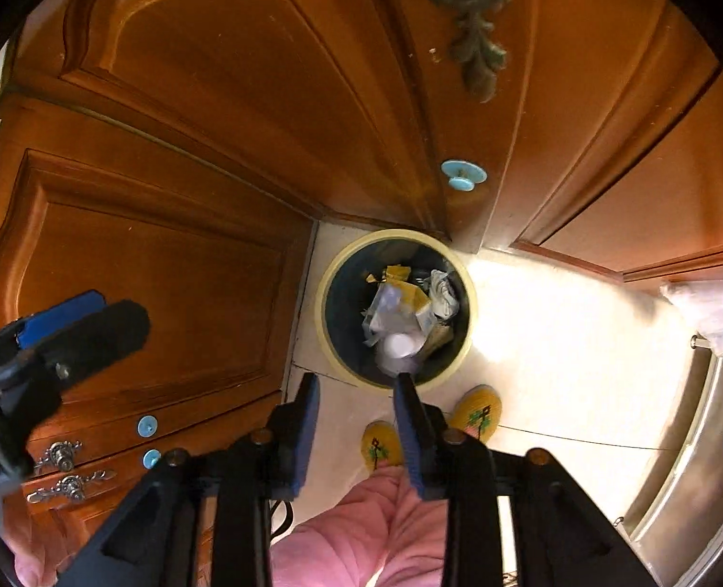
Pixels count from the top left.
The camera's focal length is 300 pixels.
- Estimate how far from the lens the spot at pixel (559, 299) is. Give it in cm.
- 52.9 centimetres.
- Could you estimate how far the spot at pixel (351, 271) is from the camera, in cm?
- 48.6 centimetres.
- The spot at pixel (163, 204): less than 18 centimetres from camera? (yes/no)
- No.
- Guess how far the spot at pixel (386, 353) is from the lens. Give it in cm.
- 53.9 centimetres.
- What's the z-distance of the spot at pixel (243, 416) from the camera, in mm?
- 534 millimetres.
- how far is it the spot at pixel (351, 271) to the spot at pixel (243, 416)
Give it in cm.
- 37.2 centimetres.
